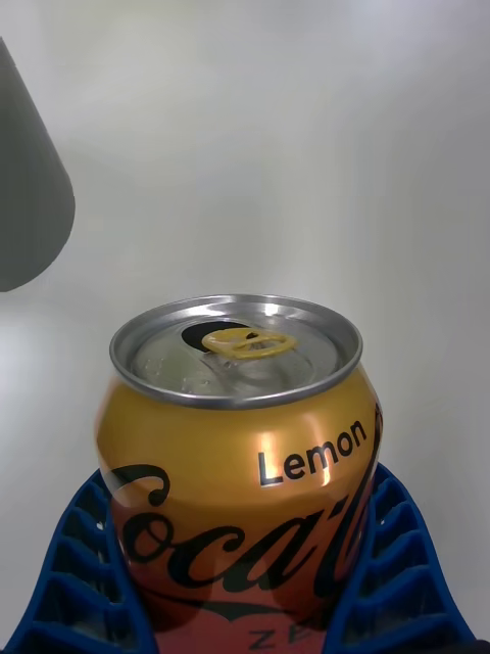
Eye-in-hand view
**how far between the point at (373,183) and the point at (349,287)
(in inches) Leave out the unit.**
4.3

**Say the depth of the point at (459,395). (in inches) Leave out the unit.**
13.9

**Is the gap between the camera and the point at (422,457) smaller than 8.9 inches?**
No

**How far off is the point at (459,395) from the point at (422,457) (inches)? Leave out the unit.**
2.6

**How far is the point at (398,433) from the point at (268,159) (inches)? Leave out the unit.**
10.9

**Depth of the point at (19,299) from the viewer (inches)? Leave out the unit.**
13.4

